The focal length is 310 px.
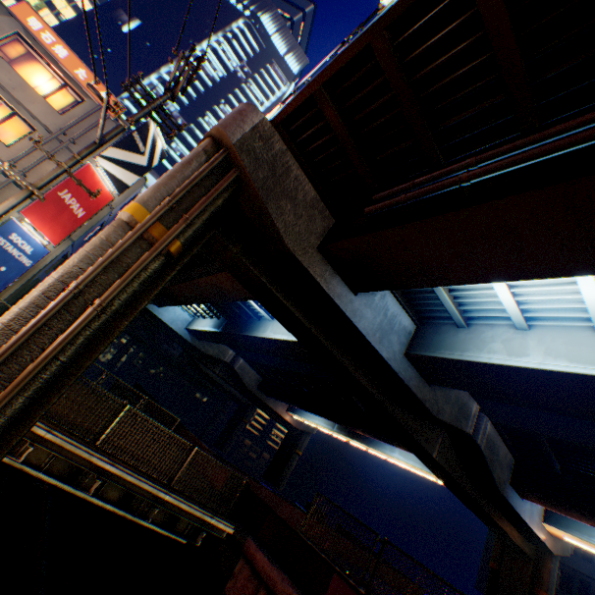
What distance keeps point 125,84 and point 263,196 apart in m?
5.04

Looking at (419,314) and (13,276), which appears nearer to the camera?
(419,314)

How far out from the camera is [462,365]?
10395 mm

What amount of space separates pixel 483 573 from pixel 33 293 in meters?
42.5

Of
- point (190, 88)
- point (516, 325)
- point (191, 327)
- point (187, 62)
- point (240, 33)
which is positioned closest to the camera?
point (187, 62)

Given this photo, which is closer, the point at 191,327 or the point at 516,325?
the point at 516,325

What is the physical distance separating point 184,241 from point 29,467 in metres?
7.94

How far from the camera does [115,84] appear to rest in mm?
41921

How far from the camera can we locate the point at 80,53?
39.6 m

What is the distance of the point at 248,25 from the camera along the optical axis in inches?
2171

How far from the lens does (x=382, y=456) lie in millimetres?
28775

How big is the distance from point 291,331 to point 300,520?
12.6 m

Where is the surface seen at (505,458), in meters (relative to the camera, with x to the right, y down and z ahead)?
(10.59, 8.18, 16.45)

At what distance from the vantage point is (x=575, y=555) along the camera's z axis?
27.9 m

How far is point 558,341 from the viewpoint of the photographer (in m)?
8.69

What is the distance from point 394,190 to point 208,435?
72.6 m

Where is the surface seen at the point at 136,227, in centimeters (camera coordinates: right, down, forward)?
(-353, -155, 680)

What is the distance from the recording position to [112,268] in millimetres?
6752

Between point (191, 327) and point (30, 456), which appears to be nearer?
point (30, 456)

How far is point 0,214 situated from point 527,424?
2032 centimetres

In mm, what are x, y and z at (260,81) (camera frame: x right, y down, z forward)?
(-6705, -39157, 56141)

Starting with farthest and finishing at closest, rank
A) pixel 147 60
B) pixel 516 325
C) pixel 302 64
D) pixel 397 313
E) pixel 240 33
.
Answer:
pixel 302 64, pixel 240 33, pixel 147 60, pixel 397 313, pixel 516 325

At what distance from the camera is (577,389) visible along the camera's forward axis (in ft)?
27.5
